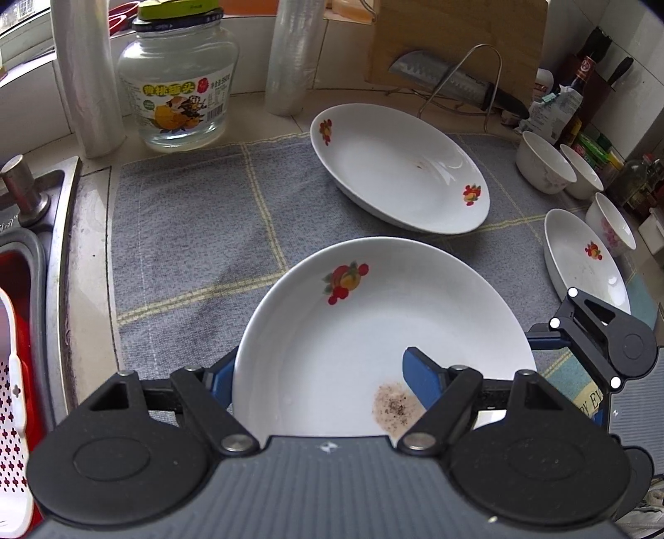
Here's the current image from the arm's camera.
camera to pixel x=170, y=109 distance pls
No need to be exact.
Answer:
Pixel x=170, y=109 is at a depth of 0.21m.
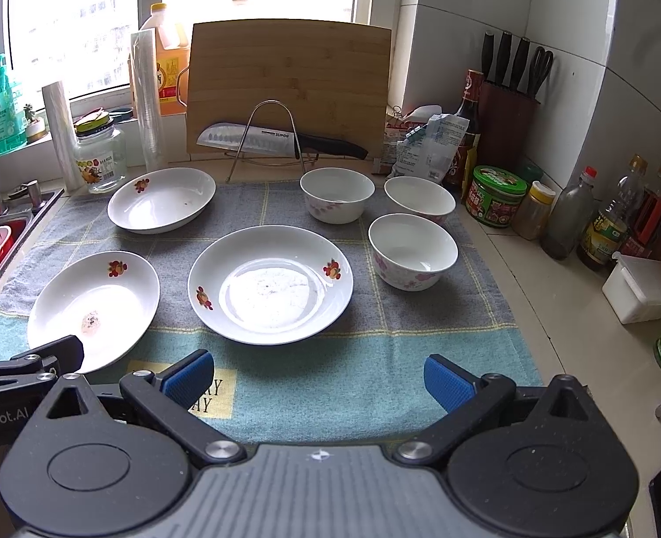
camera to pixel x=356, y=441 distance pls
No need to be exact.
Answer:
Pixel x=356, y=441 is at a depth of 0.25m.
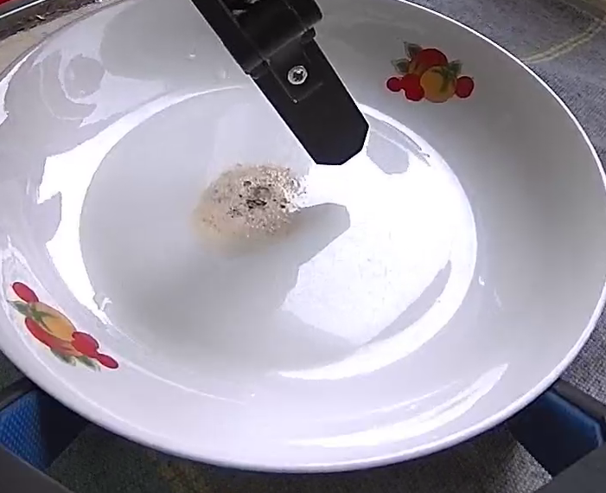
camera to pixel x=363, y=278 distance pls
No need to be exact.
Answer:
Pixel x=363, y=278 is at a depth of 0.16m.
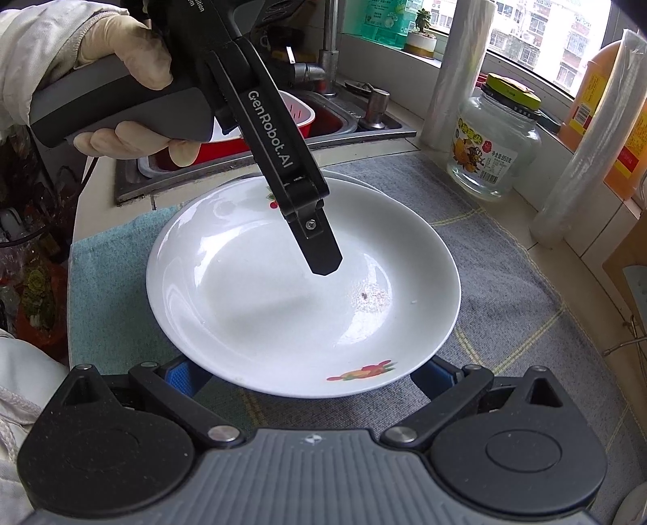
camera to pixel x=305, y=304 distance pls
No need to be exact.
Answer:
Pixel x=305, y=304 is at a depth of 0.16m.
